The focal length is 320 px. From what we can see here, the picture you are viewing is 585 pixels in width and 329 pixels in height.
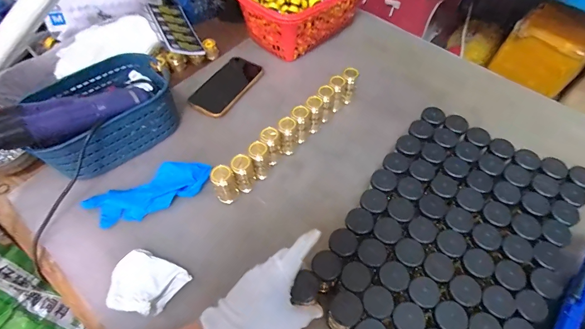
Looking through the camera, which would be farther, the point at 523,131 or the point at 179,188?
the point at 523,131

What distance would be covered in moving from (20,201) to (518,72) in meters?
1.457

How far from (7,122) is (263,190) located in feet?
1.133

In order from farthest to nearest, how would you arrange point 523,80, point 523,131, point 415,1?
point 415,1 > point 523,80 > point 523,131

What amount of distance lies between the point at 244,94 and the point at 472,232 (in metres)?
0.446

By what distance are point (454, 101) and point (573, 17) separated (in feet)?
2.505

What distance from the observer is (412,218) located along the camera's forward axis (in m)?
0.396

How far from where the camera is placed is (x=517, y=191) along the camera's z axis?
41.2 centimetres

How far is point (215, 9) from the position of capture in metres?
0.696

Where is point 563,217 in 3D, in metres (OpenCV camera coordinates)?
(0.341, 0.066, 0.387)

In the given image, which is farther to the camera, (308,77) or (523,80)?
(523,80)

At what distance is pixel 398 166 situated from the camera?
440 millimetres

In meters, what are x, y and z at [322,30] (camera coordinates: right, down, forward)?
(0.061, -0.265, 0.646)

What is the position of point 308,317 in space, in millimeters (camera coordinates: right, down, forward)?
(19, 174, 358)

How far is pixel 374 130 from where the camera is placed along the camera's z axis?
22.31 inches

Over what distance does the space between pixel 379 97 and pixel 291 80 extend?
18.1 cm

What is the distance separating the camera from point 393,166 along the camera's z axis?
440 mm

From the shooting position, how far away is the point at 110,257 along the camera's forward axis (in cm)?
46.3

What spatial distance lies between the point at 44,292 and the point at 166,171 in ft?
1.735

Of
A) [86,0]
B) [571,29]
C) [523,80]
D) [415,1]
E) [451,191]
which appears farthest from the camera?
[415,1]

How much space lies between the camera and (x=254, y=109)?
2.035ft

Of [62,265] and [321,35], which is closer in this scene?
[62,265]

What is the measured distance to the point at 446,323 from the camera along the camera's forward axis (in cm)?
32.8
